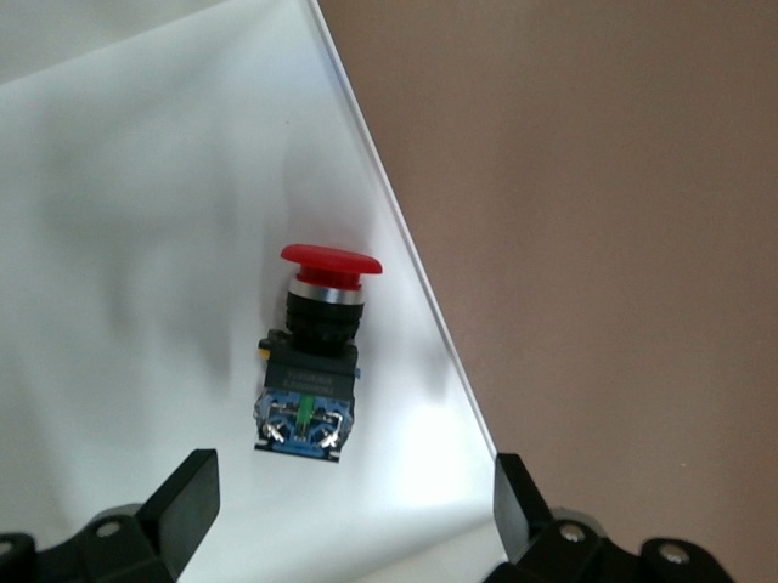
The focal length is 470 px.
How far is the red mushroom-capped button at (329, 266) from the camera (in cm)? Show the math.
Real size ≈ 3.0 cm
Edges: (292, 261), (374, 274)
Size in pixels = √((374 − 292)² + (274 − 261)²) = 83 px
Depth = focal length × real size ÷ size in pixels = 470 × 3.0 ÷ 83 = 17.0 cm
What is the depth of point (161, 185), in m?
0.189
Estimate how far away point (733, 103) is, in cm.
21.7
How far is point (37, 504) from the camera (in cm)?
19.2
